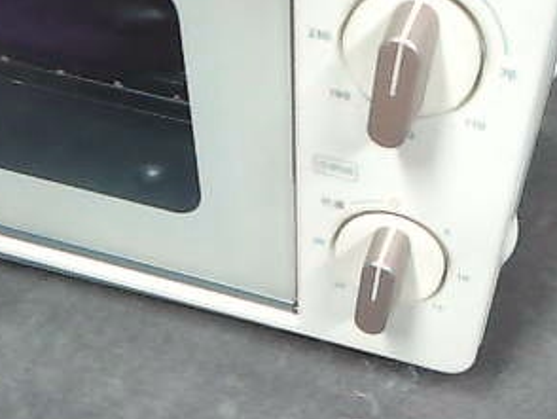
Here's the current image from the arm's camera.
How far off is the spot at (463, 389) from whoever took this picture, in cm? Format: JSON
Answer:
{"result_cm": 32}
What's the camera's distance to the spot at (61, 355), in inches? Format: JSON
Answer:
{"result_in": 13}
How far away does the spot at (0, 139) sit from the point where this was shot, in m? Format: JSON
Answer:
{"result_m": 0.30}
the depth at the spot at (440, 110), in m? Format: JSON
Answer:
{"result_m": 0.22}
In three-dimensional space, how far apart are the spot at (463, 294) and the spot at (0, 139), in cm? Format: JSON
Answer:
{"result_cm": 16}
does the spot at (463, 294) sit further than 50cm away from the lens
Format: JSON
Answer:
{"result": false}
